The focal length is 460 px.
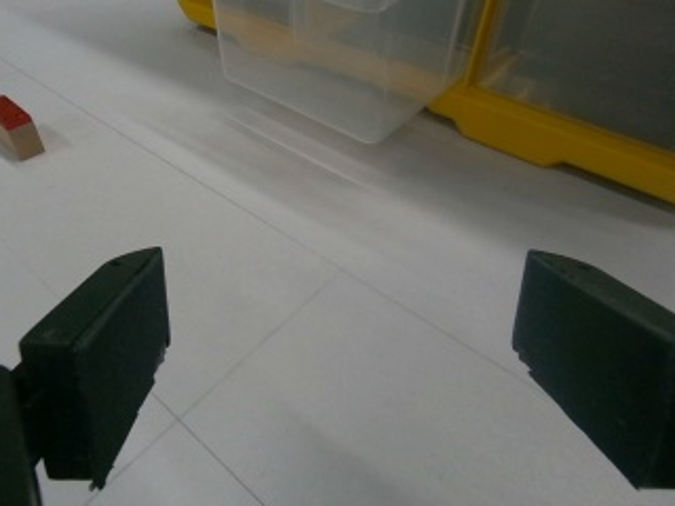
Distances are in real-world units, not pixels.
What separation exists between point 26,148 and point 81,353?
0.245 m

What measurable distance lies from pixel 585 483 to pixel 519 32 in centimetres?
21.6

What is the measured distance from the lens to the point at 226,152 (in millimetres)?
265

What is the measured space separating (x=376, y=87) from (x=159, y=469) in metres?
0.178

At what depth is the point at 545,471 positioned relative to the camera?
0.158 m

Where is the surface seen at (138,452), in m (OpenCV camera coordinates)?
(-0.067, 0.067, 0.149)

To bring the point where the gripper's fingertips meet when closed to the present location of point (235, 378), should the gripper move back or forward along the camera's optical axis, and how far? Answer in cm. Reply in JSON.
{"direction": "forward", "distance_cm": 5.7}

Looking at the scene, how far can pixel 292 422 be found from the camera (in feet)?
0.527

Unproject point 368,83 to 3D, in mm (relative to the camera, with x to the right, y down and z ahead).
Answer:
(14, -78, 213)

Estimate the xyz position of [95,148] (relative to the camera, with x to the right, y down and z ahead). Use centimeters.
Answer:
(-14.5, -6.3, 26.2)

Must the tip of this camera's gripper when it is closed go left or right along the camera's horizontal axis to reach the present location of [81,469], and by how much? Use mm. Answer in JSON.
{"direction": "left", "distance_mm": 37}

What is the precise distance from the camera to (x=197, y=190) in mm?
241

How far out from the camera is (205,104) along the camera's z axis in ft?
0.992

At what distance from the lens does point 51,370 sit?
60mm

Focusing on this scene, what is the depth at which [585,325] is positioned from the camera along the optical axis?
0.271 feet

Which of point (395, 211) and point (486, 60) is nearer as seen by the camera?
point (395, 211)

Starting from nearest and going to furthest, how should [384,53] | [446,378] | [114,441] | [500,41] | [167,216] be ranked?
[114,441]
[446,378]
[384,53]
[167,216]
[500,41]

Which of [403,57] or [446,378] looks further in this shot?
[403,57]

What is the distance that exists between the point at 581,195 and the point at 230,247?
0.619ft

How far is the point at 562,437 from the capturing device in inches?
6.54

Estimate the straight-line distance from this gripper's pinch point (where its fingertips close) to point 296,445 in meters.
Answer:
0.074

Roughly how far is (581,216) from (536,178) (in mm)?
33

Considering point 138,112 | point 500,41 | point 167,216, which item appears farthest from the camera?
point 138,112

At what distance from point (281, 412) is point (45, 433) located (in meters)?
0.108

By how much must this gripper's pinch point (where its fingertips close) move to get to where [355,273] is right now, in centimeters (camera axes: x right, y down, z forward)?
(0.8, 0.3, 9.7)

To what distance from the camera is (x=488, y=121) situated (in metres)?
0.272

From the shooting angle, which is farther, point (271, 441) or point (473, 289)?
point (473, 289)
